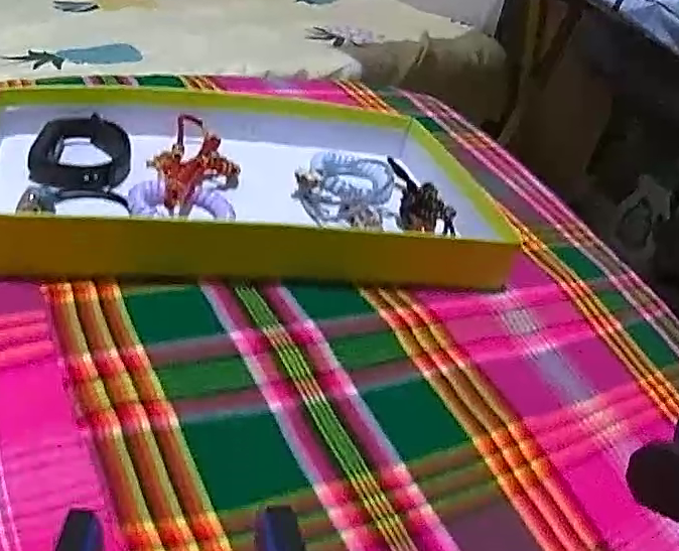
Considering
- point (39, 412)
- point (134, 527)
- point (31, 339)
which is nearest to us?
point (134, 527)

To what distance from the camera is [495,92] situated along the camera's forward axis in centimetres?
128.0

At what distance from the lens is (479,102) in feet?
4.064

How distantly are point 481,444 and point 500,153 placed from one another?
0.334 m

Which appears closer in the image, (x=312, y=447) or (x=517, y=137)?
(x=312, y=447)

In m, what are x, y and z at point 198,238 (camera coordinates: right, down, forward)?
(-0.059, -0.016, 0.257)

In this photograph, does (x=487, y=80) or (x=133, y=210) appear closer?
(x=133, y=210)

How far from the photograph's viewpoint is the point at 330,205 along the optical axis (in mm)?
353

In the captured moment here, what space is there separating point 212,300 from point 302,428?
0.075m

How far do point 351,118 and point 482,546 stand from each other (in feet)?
0.973

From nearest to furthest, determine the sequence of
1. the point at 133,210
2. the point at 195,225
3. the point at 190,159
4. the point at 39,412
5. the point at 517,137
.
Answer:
the point at 39,412, the point at 195,225, the point at 133,210, the point at 190,159, the point at 517,137

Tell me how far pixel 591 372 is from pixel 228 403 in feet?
0.666

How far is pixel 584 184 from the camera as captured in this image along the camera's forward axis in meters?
1.409

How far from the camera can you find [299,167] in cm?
38.9

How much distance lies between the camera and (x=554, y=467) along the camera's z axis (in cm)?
24.7

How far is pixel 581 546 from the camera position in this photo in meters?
0.217

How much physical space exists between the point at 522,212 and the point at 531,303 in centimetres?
11.6

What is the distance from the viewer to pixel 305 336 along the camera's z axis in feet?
0.858

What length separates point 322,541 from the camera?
7.34 inches

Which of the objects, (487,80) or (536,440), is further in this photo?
(487,80)

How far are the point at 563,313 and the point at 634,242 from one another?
1.179 meters

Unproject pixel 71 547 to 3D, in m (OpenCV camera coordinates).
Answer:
(-0.045, 0.047, 0.092)

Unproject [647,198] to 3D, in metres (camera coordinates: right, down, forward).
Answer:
(0.737, -0.198, 1.333)
